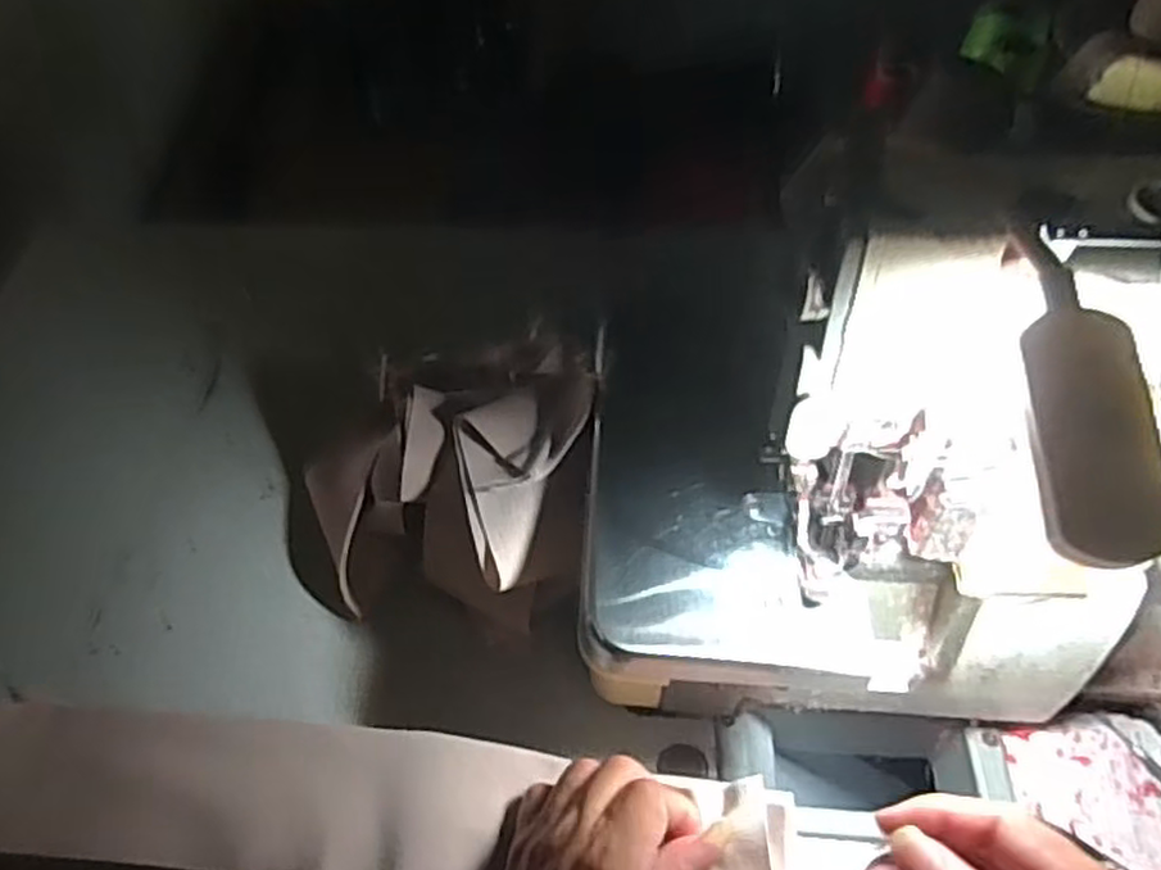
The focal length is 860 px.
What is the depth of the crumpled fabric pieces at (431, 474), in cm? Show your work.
Edges: (304, 490), (581, 490)
True size ≈ 15.2 cm
Apparent size = 581 - 304 = 277 px
Depth = focal length × true size / apparent size = 860 × 15.2 / 277 = 47.2 cm
